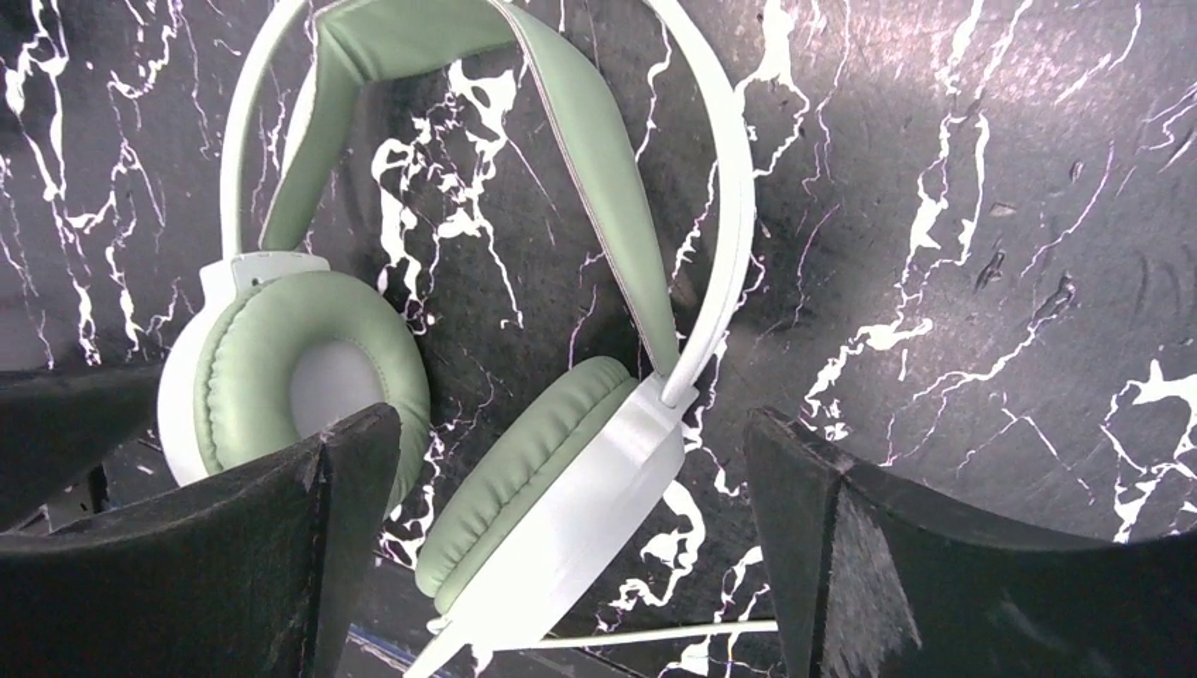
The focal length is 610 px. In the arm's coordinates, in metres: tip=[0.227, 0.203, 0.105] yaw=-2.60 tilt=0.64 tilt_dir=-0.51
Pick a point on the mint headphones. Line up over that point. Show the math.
Mint headphones: at (292, 352)
Spot straight below the gripper: (661, 317)
Gap right in the picture ~ -0.112 m
Gap up in the picture ~ -0.004 m
Picture right, in the arm's axes = (cos(yaw), sin(yaw)) = (cos(-2.60), sin(-2.60)) = (-0.857, -0.516)
Picture up, in the arm's axes = (-sin(yaw), cos(yaw)) = (0.516, -0.857)
Move = gap right * picture right + gap up * picture up = -0.112 * (-0.857, -0.516) + (-0.004) * (0.516, -0.857) = (0.094, 0.061) m
New position = tip + move = (0.227, 0.203) + (0.094, 0.061) = (0.321, 0.264) m
Distance to move = sqrt(0.094**2 + 0.061**2) = 0.112 m
Lined up before the move (within 0.02 m)? 0.112 >= 0.02, so no
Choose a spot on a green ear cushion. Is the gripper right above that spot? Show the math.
Green ear cushion: at (525, 462)
Spot straight below the gripper: (661, 317)
Gap right in the picture ~ -0.018 m
Gap up in the picture ~ -0.023 m
Picture right, in the arm's axes = (cos(yaw), sin(yaw)) = (cos(-2.60), sin(-2.60)) = (-0.857, -0.516)
Picture up, in the arm's axes = (-sin(yaw), cos(yaw)) = (0.516, -0.857)
Move = gap right * picture right + gap up * picture up = -0.018 * (-0.857, -0.516) + (-0.023) * (0.516, -0.857) = (0.004, 0.029) m
New position = tip + move = (0.227, 0.203) + (0.004, 0.029) = (0.231, 0.232) m
Distance to move = sqrt(0.004**2 + 0.029**2) = 0.029 m
Lined up (within 0.02 m)? 0.029 >= 0.02, so no
